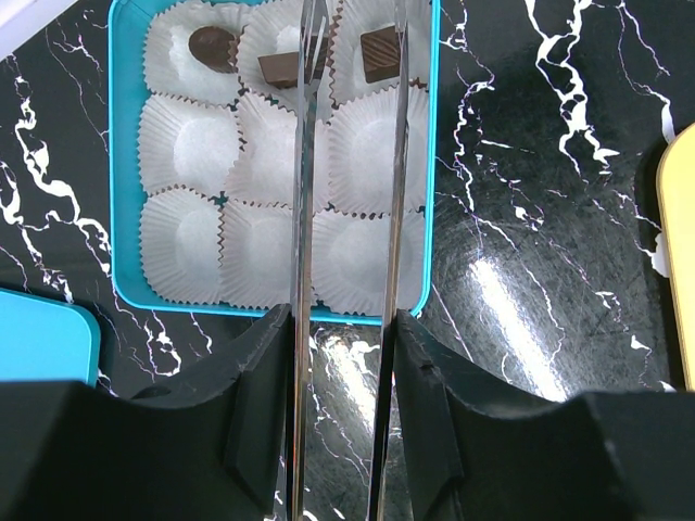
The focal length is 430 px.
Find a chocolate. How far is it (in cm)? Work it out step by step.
Pixel: (211, 43)
Endpoints: (211, 68), (214, 26)
Size in the image = √((214 - 211)² + (68 - 26)²) = 42 px
Actual size ≈ 2.5 cm
Depth = focal length × actual size / size in the image = 430 × 2.5 / 42 = 25.6 cm
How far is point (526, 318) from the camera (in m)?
0.262
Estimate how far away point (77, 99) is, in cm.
30.7
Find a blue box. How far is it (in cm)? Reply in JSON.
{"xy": [124, 160], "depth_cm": 25.7}
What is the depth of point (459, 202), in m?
0.264
